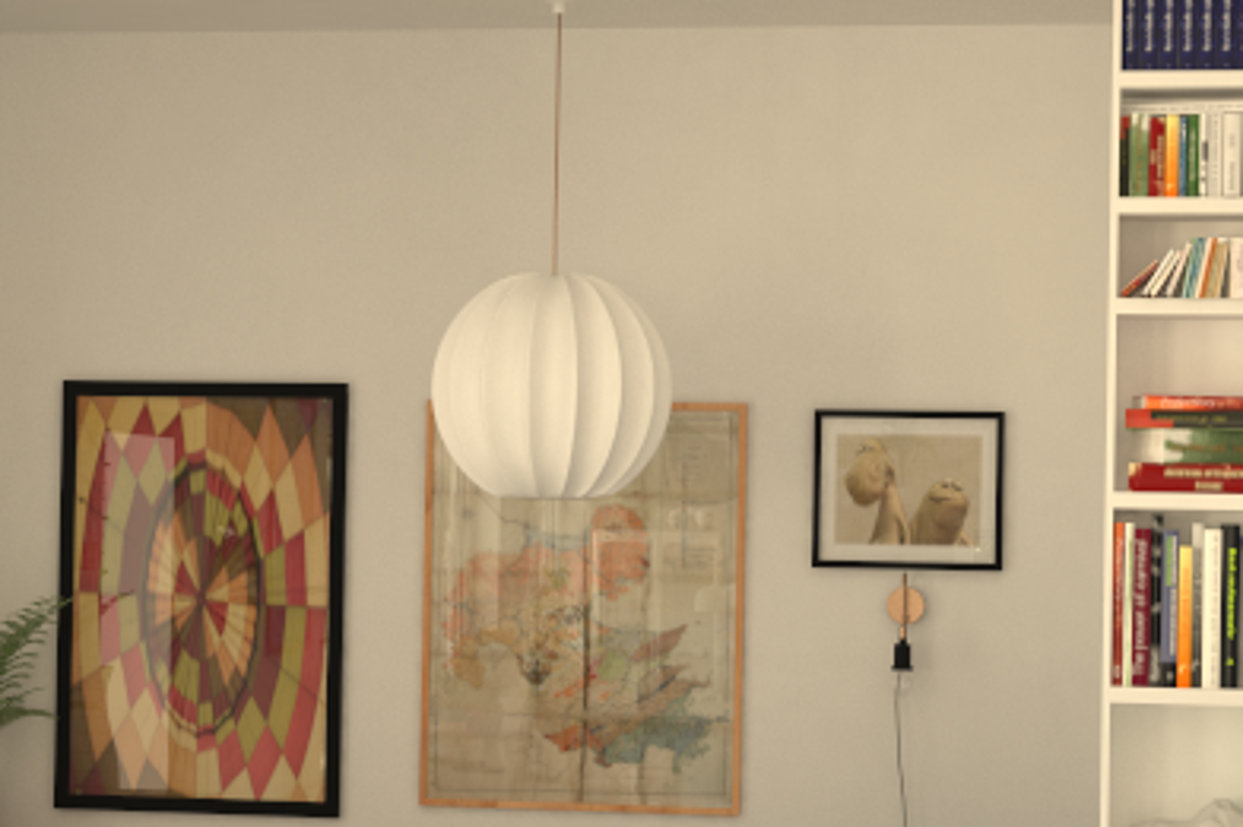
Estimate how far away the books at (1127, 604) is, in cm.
526.3
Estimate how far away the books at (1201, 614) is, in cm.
524.5
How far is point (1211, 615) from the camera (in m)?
5.211
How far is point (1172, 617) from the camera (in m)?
5.227
